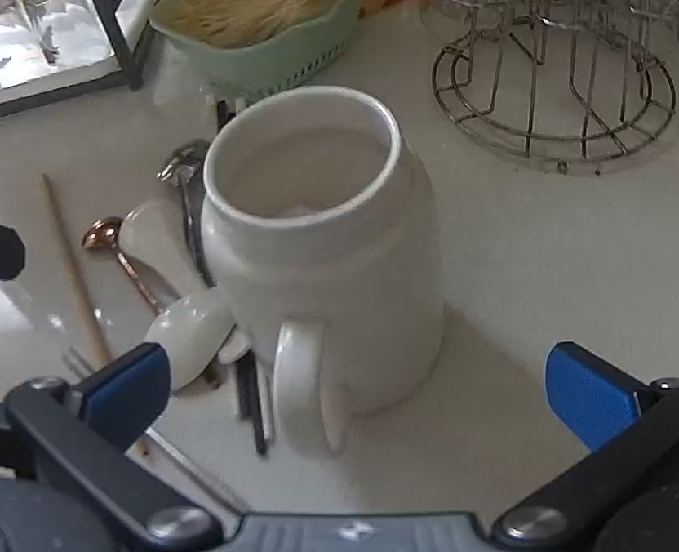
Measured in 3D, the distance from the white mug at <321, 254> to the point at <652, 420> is 12 cm.
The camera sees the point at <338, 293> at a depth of 19 cm.
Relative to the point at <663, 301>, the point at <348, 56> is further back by 17 cm.
